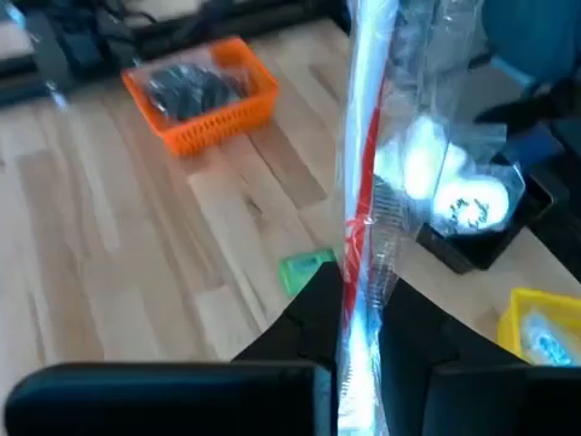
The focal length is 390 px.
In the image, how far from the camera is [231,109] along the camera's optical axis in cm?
46.0

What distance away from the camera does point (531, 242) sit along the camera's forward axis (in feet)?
1.394

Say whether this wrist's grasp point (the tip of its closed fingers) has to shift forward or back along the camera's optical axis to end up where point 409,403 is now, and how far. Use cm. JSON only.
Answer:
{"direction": "back", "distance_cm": 4.3}

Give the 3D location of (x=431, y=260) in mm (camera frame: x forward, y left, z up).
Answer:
(413, -153, -46)

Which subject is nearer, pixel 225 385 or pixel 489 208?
pixel 225 385

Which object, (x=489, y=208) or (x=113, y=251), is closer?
(x=489, y=208)

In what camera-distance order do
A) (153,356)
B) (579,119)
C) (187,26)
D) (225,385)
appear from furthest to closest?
(579,119) > (187,26) > (153,356) > (225,385)

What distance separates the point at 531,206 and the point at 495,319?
0.128 m

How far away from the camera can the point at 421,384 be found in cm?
6.0

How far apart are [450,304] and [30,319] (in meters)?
0.405

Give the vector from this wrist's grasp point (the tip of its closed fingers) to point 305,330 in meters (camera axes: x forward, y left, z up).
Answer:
(-0.041, 0.016, 0.001)

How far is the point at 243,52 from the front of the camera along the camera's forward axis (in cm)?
50.9

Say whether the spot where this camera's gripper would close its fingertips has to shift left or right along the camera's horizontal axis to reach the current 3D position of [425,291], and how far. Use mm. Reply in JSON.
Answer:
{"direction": "right", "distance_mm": 122}

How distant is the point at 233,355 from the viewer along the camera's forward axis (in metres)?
0.362

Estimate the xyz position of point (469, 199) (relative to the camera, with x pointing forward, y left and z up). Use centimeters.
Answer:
(36.6, -17.3, 1.8)

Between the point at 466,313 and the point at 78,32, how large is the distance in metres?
0.564

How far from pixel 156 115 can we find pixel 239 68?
4.98 inches

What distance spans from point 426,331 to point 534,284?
41.3cm

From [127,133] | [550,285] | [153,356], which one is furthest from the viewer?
[127,133]

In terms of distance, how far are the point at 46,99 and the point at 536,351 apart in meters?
0.633

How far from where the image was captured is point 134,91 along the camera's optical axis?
0.462 metres

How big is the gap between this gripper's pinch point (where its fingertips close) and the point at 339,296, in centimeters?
2.7

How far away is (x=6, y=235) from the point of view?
16.85 inches

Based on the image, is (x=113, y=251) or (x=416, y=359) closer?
(x=416, y=359)

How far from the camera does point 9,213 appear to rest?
1.453ft

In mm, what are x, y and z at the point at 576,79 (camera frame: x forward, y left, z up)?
(692, -538, 261)

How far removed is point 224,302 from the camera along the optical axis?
1.277 feet
